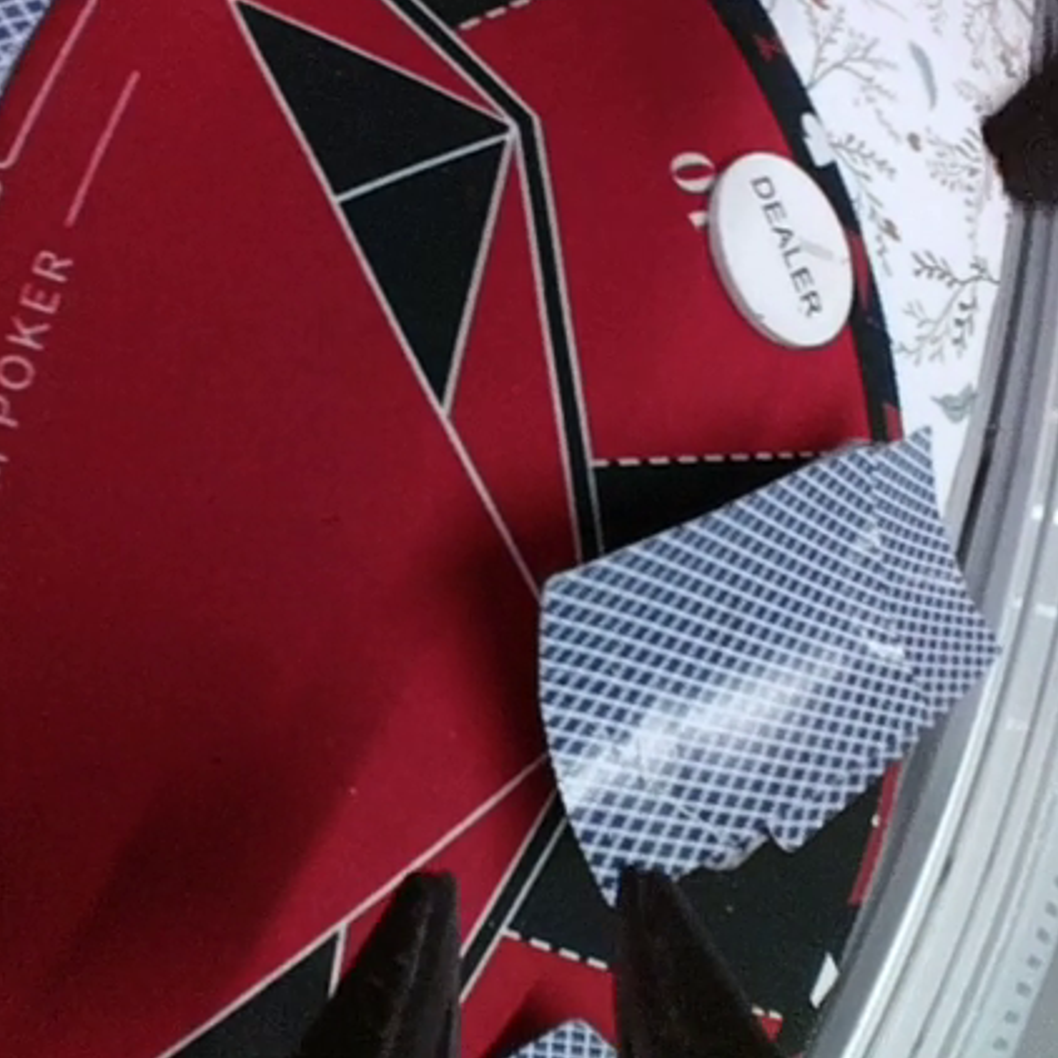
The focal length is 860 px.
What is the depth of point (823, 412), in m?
0.194
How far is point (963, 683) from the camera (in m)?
0.172
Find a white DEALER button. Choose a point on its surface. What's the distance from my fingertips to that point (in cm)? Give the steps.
Where the fingertips would meet: at (538, 902), depth ~ 9.4 cm
White DEALER button: at (778, 241), depth ~ 18.6 cm
Forward = object depth - fingertip depth = 18.6 - 9.4 = 9.2 cm
Right of the fingertips ~ 5.5 cm
Down from the fingertips ~ -10.4 cm
Straight-line distance = sqrt(forward**2 + right**2 + down**2) = sqrt(9.2**2 + 5.5**2 + (-10.4)**2) = 14.9 cm
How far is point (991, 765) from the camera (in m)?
0.232
